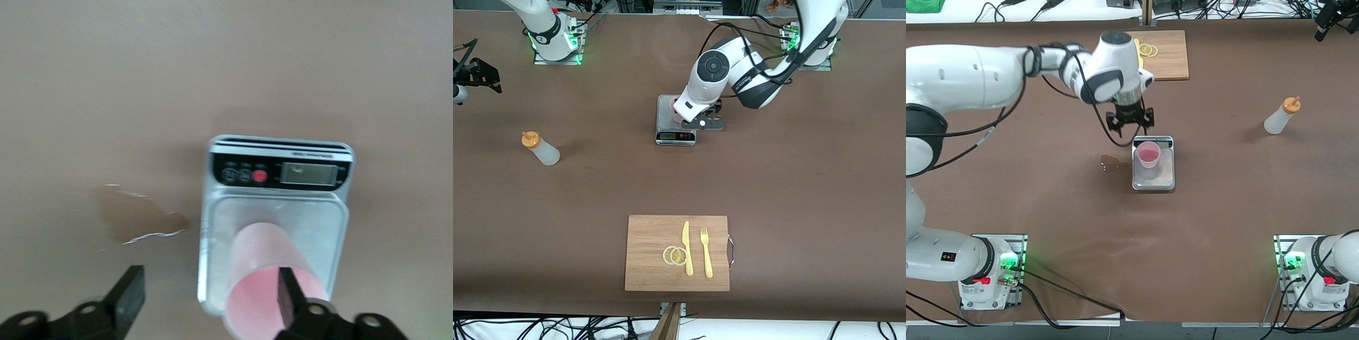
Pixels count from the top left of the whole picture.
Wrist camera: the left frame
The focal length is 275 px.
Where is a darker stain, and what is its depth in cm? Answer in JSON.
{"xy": [135, 220], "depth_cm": 30.1}
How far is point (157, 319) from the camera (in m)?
0.35
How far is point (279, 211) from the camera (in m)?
0.27
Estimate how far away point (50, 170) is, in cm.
27.7
